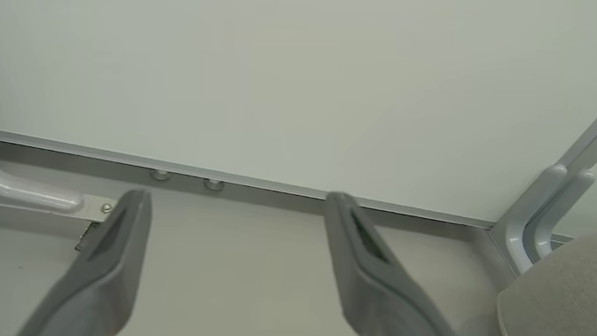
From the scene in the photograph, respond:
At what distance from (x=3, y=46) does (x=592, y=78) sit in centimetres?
85.7

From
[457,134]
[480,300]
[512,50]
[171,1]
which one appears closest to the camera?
[171,1]

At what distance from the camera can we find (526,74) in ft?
2.291

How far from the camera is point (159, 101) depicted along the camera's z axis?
625 mm

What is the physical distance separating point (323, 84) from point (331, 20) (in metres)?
0.095

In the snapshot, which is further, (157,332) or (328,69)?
(328,69)

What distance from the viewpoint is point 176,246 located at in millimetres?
677

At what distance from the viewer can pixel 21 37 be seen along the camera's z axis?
0.525 metres

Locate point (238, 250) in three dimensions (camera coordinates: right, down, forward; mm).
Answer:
(-99, 138, 721)

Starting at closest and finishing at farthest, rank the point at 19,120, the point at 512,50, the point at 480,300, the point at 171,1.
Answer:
the point at 171,1 → the point at 19,120 → the point at 512,50 → the point at 480,300

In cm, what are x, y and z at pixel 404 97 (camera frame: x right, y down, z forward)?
(15.7, -10.6, 69.2)

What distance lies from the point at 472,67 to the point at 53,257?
2.191ft

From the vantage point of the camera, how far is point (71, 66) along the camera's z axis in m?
0.564

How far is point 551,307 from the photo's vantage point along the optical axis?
58.5 centimetres

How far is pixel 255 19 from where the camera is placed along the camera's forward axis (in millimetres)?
570

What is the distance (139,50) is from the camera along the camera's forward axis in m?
0.568

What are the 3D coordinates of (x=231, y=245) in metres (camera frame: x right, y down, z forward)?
(-0.112, 0.130, 0.724)

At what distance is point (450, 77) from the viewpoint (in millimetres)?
681

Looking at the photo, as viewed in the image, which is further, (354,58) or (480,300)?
(480,300)

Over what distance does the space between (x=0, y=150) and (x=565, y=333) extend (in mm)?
875

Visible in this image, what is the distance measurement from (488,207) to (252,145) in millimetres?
480

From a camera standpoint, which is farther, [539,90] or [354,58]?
[539,90]

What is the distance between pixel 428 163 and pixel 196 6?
46.9 centimetres
